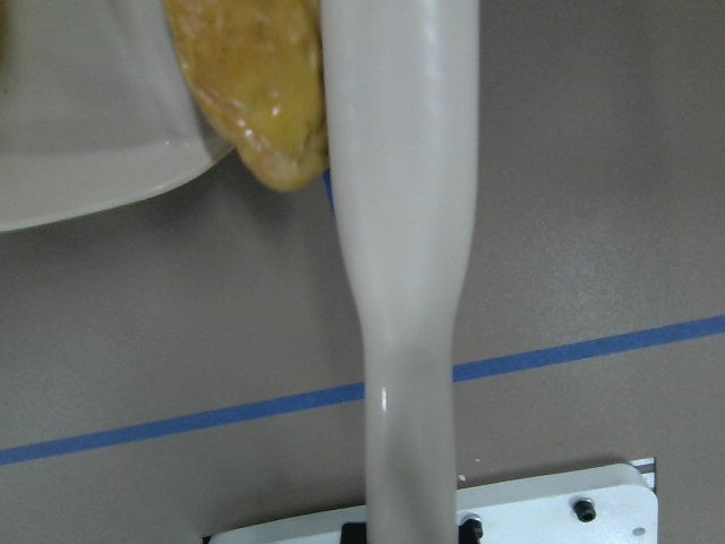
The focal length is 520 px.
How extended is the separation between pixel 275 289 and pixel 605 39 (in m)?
0.167

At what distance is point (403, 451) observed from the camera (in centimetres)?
12.2

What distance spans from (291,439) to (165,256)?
4.63 inches

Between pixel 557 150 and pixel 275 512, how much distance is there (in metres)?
0.247

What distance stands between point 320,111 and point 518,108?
101mm

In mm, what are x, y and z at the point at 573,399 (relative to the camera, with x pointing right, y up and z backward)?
(107, -66, -268)

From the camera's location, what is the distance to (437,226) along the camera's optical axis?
12.1cm

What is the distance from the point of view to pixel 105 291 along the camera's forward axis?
241 mm

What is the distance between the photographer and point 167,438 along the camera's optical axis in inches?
10.99

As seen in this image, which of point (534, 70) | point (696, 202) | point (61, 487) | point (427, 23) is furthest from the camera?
point (61, 487)

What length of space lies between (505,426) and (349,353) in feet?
0.309

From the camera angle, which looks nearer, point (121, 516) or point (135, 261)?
point (135, 261)

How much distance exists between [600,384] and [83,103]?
26.6 cm

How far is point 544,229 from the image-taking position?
0.228 metres

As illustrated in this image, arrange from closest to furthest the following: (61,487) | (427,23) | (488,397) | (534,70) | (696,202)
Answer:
(427,23), (534,70), (696,202), (488,397), (61,487)

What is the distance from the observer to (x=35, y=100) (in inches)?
7.93

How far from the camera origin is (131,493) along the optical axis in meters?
0.297

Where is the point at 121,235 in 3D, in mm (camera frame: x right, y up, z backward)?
(-106, 15, -228)

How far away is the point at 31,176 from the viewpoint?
8.45 inches

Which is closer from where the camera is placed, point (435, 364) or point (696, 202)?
point (435, 364)

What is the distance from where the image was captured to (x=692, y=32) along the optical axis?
19.3 cm

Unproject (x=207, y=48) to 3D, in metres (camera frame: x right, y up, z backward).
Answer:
(-0.041, 0.058, -0.136)

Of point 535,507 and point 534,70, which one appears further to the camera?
point 535,507
